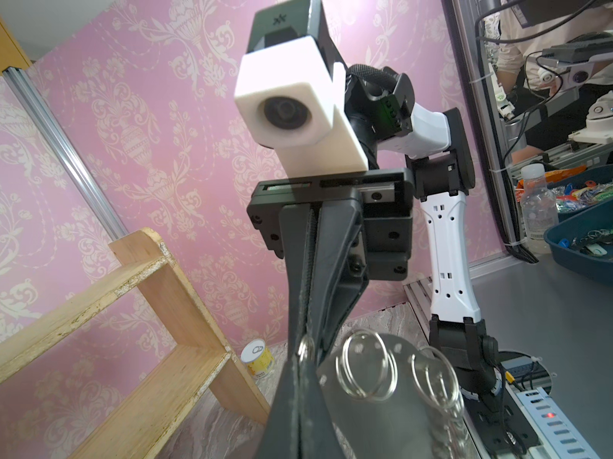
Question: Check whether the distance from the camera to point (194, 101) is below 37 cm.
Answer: no

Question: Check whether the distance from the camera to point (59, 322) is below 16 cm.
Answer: no

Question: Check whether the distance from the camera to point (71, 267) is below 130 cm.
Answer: yes

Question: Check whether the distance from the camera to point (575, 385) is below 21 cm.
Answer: no

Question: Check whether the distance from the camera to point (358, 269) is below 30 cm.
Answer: yes

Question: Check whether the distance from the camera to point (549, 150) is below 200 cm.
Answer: yes

